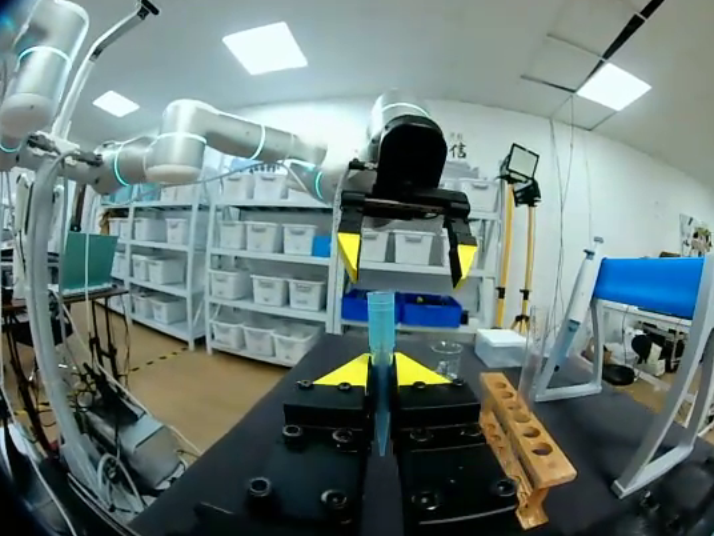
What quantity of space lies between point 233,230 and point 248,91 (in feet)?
5.150

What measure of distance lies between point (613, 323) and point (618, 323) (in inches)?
3.84

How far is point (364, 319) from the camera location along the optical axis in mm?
1979

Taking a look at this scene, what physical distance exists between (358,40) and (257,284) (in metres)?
2.118

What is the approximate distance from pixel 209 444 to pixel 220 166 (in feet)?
7.100

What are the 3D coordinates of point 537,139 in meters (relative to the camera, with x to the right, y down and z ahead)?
(1.820, -1.310, 2.215)

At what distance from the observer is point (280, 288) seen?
2.170 meters

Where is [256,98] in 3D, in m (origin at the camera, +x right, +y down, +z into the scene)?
(-1.175, -1.865, 2.589)

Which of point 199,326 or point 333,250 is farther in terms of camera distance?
point 199,326

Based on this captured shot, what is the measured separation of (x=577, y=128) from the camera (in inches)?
83.41

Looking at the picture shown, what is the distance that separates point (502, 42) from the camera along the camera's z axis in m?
1.354

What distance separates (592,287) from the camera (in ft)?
1.083

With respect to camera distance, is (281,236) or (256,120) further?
(256,120)

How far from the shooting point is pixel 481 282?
7.434 feet

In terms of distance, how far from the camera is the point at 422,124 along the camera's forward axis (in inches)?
9.26

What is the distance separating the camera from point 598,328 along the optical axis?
1.200 ft

